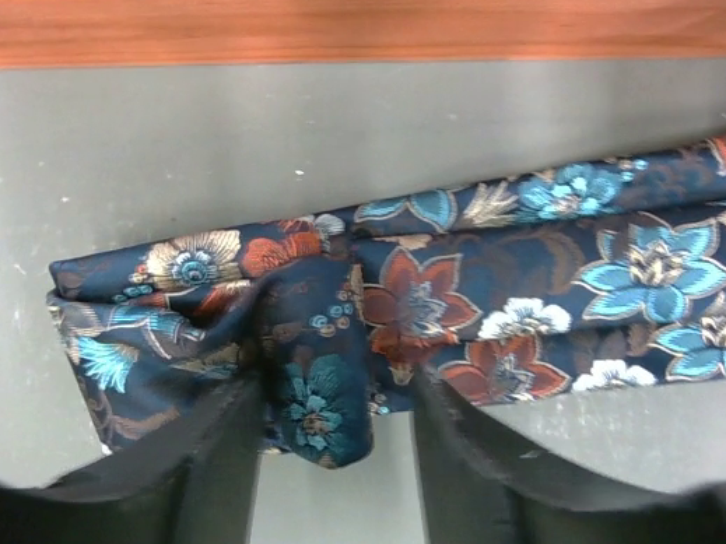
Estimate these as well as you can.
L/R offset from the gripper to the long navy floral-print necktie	77 millimeters right
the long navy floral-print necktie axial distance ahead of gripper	22 millimeters
